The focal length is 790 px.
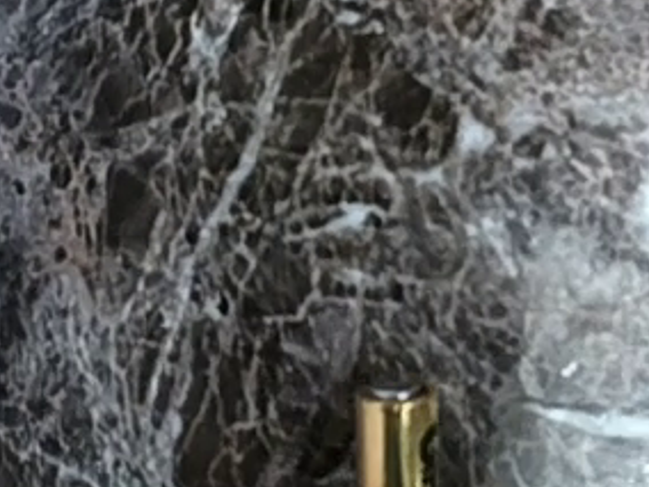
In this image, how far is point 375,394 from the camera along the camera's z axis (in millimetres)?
90

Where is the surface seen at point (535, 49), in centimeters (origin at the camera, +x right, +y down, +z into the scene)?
(3.2, -2.9, 11.2)

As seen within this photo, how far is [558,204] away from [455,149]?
1.7cm

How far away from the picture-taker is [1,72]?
11.8 cm

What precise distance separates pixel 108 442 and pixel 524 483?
0.063 metres

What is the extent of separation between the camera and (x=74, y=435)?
11.7 cm

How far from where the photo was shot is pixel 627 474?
0.111 metres

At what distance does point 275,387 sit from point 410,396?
0.101 ft

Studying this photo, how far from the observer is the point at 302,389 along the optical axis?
0.115 meters

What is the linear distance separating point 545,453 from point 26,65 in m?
0.100

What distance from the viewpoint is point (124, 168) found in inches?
4.58

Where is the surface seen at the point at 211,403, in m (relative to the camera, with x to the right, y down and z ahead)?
(-0.017, 0.024, 0.115)

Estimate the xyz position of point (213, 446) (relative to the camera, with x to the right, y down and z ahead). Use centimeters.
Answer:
(-1.7, 3.1, 11.5)

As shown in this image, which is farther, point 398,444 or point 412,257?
point 412,257

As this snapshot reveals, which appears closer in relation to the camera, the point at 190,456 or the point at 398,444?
the point at 398,444

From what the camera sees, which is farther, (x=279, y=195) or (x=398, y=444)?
(x=279, y=195)

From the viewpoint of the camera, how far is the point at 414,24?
0.113 m

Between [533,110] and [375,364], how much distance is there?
4.4 centimetres

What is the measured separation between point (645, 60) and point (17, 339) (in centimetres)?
10.7

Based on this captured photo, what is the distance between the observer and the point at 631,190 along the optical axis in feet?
0.365

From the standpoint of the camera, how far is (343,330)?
11.4 cm
